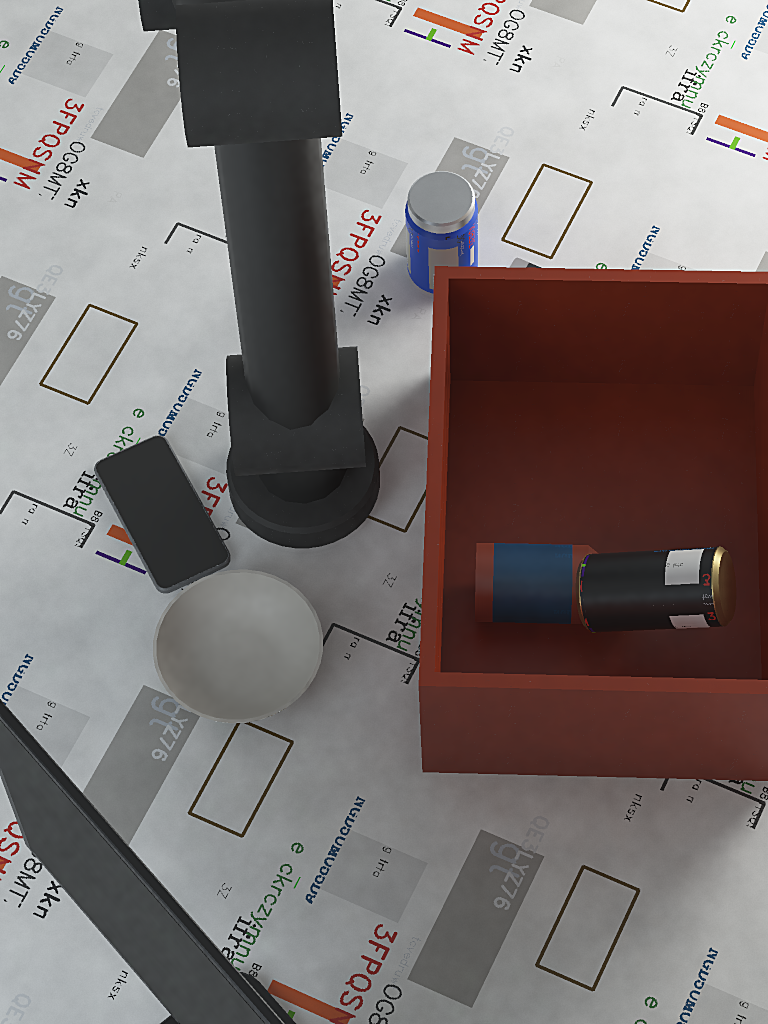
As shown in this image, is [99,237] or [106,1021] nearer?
[106,1021]

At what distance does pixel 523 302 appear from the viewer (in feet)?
8.046

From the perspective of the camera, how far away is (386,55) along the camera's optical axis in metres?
2.756

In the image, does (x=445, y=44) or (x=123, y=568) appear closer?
(x=123, y=568)

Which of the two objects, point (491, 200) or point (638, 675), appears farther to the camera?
point (491, 200)

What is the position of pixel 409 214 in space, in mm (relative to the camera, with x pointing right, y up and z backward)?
(23, 268, -2540)

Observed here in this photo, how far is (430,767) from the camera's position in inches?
93.56

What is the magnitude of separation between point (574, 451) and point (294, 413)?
12.09 inches

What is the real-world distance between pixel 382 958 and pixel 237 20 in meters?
0.785

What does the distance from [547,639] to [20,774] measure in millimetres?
589

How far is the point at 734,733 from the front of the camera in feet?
7.520

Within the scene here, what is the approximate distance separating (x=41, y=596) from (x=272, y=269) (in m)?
0.455

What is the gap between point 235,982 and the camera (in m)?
1.834

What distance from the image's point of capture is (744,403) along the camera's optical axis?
2.549 m

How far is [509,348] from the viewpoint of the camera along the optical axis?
251.9 cm

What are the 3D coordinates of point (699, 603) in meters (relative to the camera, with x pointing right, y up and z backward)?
(0.258, -0.075, -2.303)

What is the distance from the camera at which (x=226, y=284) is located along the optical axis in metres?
2.632
